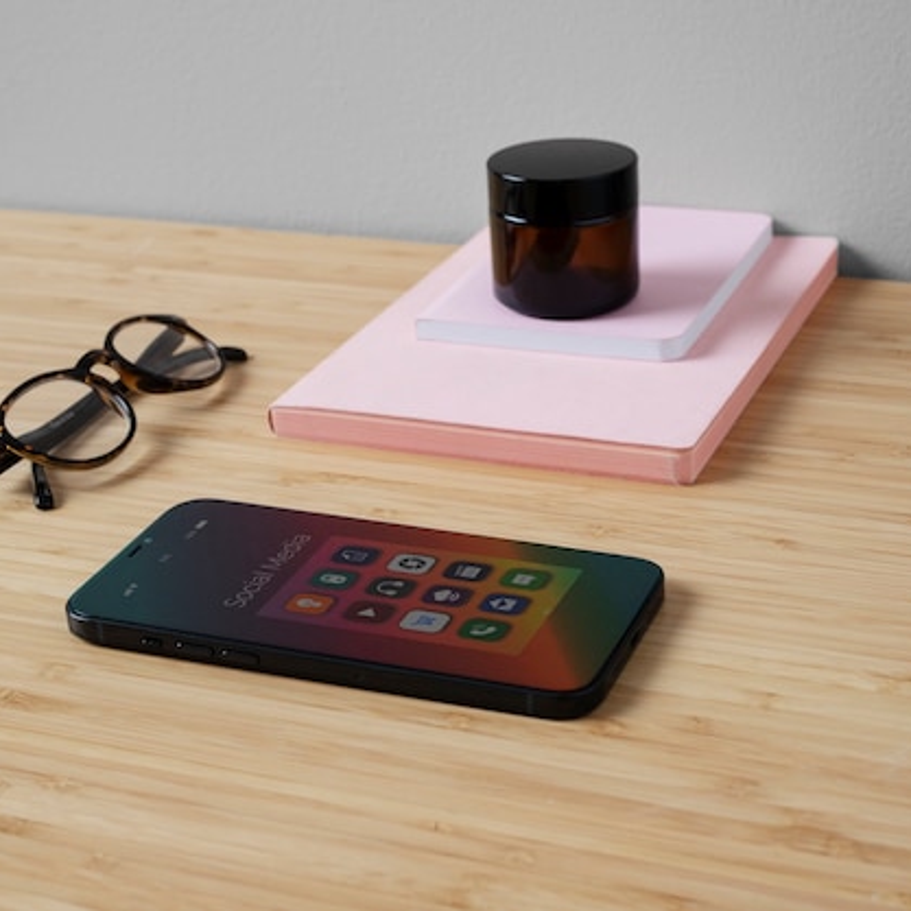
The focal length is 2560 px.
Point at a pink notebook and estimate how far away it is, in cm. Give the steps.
Pixel: (558, 385)
Edge pixels: (269, 416), (789, 341)
Span in pixels = sqrt((789 - 269)^2 + (416 - 341)^2) = 525 px
Physical span ≈ 16.7 cm
Depth = focal length * physical span / span in pixels = 2560 * 16.7 / 525 = 81.4 cm
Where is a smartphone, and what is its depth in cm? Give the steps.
Pixel: (374, 606)
Edge pixels: (90, 580), (645, 628)
Span in pixels = sqrt((645 - 90)^2 + (628 - 580)^2) = 557 px
Physical span ≈ 15.5 cm
Depth = focal length * physical span / span in pixels = 2560 * 15.5 / 557 = 71.2 cm
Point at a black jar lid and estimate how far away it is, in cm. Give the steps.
Pixel: (562, 182)
Edge pixels: (490, 184), (634, 178)
Span in pixels = sqrt((634 - 490)^2 + (184 - 178)^2) = 144 px
Physical span ≈ 4.6 cm
Depth = focal length * physical span / span in pixels = 2560 * 4.6 / 144 = 81.8 cm
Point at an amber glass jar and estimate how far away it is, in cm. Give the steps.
Pixel: (564, 228)
Edge pixels: (562, 140), (566, 317)
Span in pixels = sqrt((566 - 562)^2 + (317 - 140)^2) = 177 px
Physical span ≈ 5.7 cm
Depth = focal length * physical span / span in pixels = 2560 * 5.7 / 177 = 82.4 cm
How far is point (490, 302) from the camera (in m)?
0.859
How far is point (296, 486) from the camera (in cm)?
79.0
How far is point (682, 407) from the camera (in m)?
0.794
